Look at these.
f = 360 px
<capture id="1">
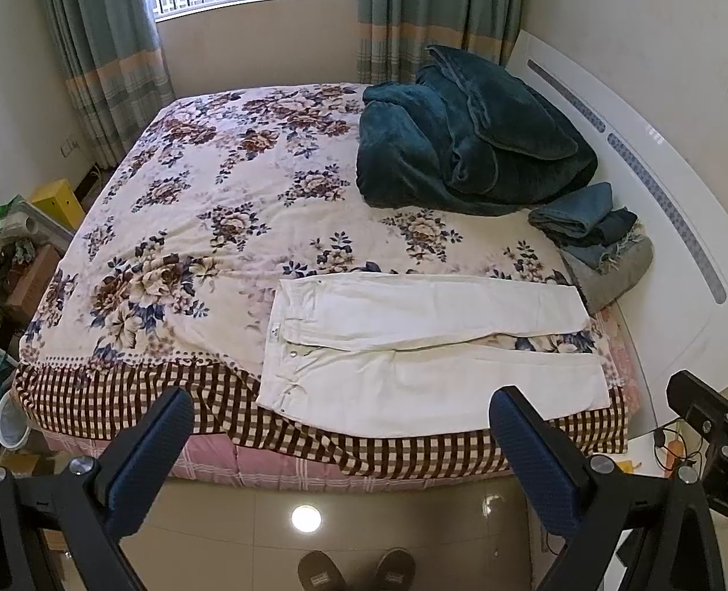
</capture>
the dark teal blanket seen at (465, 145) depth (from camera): 0.943 m
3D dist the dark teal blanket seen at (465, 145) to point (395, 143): 0.209 m
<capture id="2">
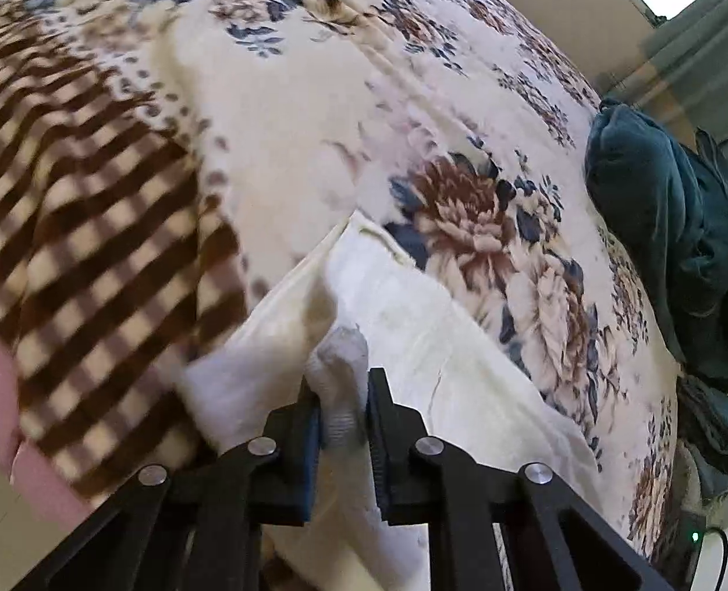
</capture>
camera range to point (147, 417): 0.154 m
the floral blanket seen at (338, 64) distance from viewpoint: 0.325 m
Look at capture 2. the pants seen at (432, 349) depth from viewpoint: 0.237 m
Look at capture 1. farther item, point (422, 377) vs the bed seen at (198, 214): the bed seen at (198, 214)
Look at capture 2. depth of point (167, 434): 0.157 m
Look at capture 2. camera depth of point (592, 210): 0.564 m
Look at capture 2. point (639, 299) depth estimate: 0.564 m
